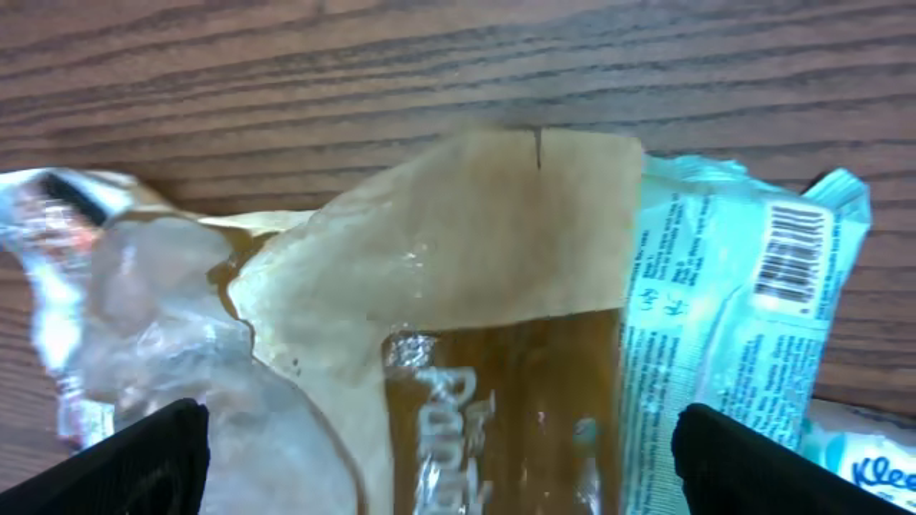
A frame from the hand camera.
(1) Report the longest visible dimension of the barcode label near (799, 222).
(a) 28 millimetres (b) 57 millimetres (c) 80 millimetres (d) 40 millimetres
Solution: a
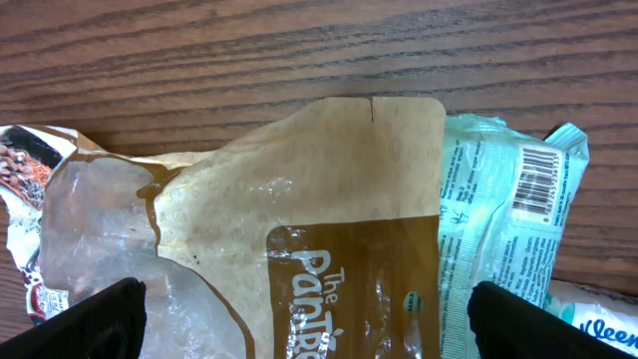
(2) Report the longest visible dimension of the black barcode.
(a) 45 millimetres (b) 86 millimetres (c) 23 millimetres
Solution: c
